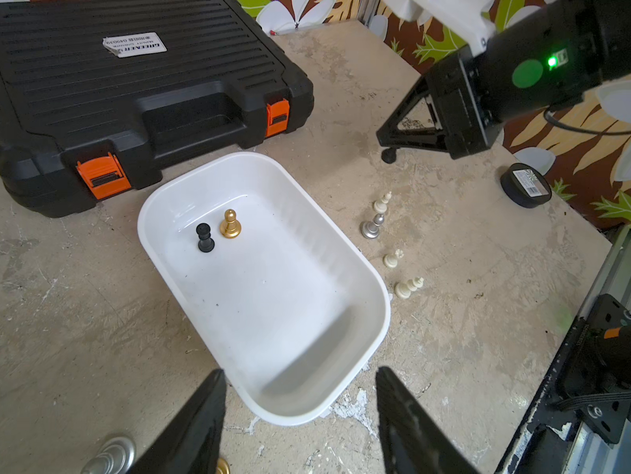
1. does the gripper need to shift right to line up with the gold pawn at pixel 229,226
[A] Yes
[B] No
[B]
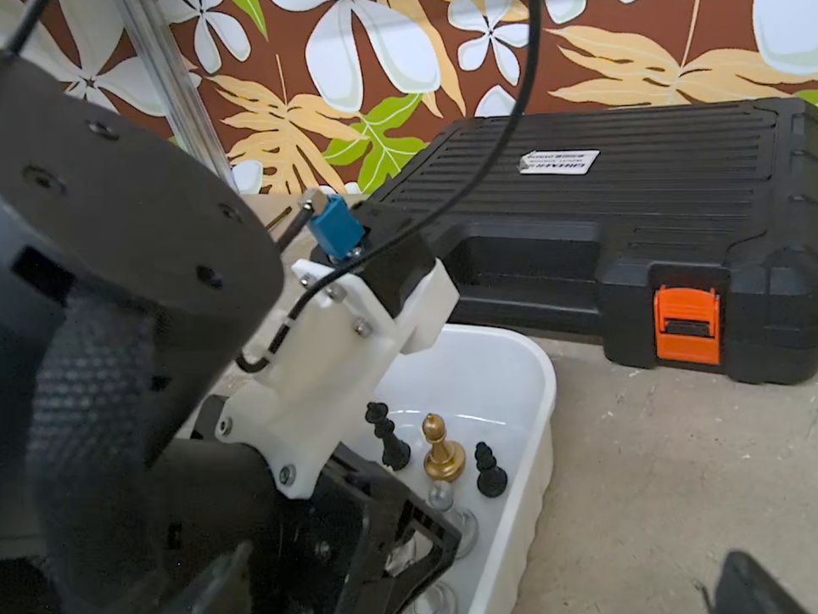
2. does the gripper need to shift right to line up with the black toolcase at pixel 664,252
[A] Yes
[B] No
[A]
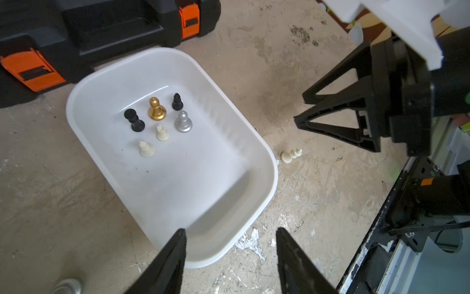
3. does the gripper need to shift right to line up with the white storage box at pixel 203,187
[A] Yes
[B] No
[B]
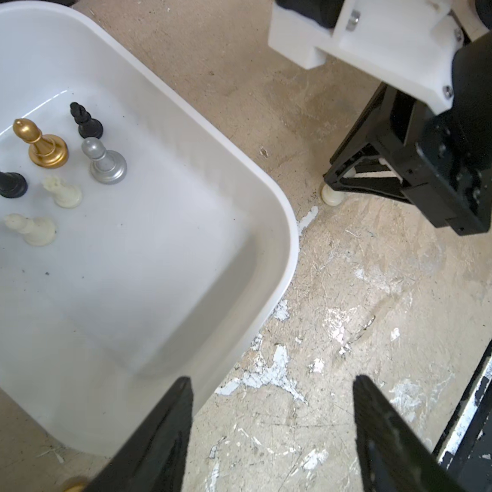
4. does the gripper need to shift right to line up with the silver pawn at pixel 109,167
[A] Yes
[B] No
[B]
